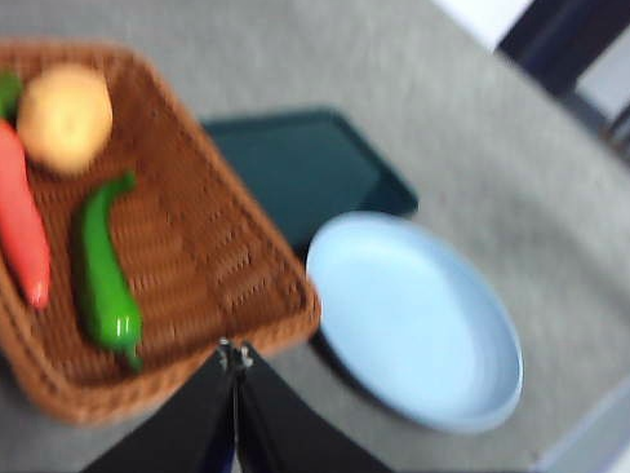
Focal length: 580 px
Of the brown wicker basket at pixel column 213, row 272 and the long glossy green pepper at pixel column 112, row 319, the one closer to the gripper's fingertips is the long glossy green pepper.
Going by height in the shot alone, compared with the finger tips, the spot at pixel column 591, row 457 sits lower.
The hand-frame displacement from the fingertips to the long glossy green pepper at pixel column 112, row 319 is 7.0 cm to the left, 8.6 cm down and 18.3 cm forward.
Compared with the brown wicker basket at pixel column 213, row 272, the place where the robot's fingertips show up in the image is lower.
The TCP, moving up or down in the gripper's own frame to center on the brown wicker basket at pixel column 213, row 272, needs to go 9.8 cm down.
